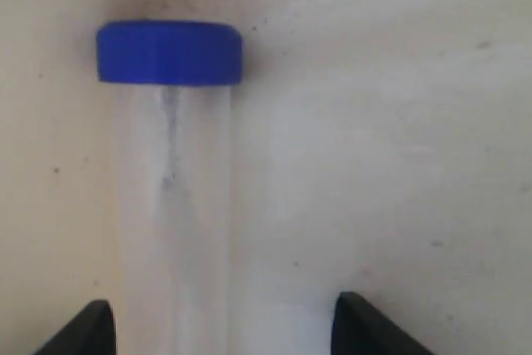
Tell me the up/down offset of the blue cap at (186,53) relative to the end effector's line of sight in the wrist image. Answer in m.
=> 0.064 meters up
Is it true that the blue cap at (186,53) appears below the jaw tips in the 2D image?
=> no
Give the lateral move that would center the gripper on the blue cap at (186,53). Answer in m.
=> 0.007 meters to the left
